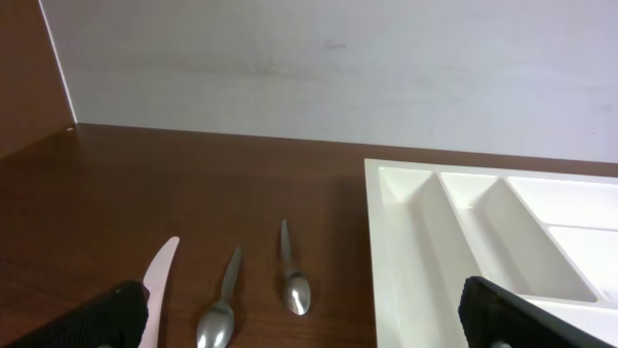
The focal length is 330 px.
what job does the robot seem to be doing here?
sorting cutlery into an organiser
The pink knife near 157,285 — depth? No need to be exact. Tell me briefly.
Close to 12 inches.
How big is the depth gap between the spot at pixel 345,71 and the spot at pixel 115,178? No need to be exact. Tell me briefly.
The gap is 3 inches.
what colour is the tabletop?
the tabletop is dark brown.
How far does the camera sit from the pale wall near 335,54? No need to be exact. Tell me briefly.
Roughly 22 inches.
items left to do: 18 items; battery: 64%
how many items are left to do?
there are 18 items left to do.
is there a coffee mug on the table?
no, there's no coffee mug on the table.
